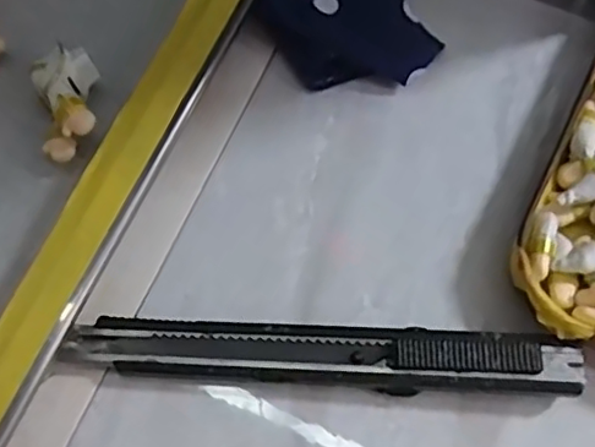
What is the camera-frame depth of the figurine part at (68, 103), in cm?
19.6
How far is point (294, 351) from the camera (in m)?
0.170
